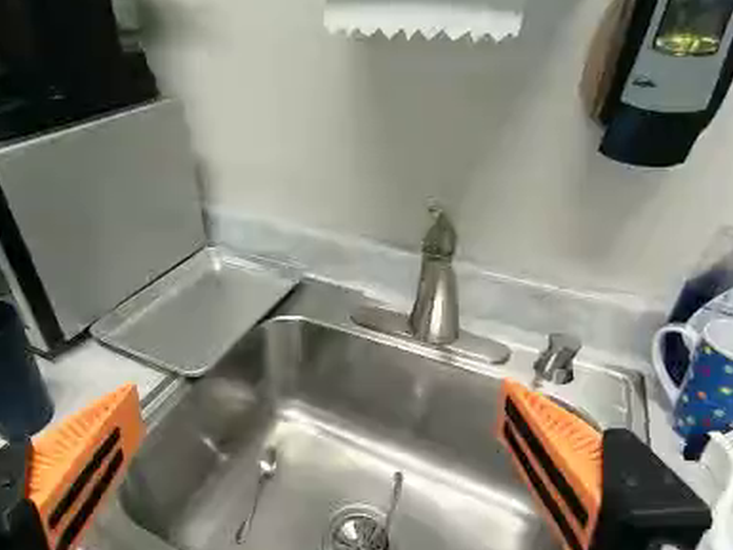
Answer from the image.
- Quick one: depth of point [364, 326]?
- 76.6 cm
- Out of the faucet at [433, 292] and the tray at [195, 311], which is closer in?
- the faucet
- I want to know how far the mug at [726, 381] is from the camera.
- 54.5 cm
